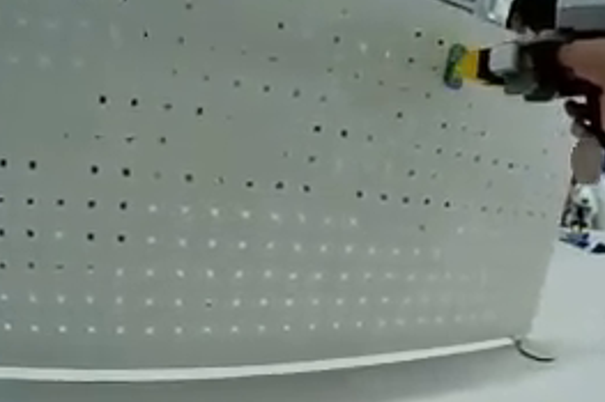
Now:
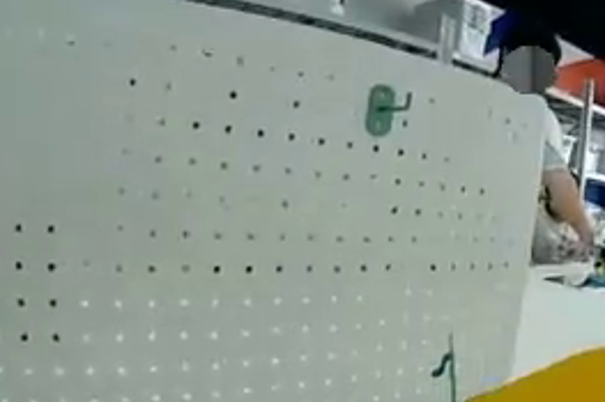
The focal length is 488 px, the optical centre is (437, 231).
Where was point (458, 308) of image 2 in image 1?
[484, 248]
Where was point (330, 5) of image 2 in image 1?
out of view
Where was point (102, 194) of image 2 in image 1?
[188, 112]
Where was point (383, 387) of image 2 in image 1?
[411, 310]
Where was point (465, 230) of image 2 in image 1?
[498, 178]
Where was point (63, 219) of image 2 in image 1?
[149, 131]
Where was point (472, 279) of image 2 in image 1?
[499, 222]
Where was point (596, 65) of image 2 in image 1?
out of view
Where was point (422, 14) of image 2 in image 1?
out of view
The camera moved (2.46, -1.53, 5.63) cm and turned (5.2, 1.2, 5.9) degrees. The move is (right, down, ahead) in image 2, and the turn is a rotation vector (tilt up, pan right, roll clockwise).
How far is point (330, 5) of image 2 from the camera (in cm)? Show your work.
Match in image 1: out of view, so can't triangulate
Estimated depth ≈ 230.1 cm
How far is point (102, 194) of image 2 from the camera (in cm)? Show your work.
Match in image 1: (188, 112)
Lens distortion: too large to triangulate
Estimated depth ≈ 27.5 cm
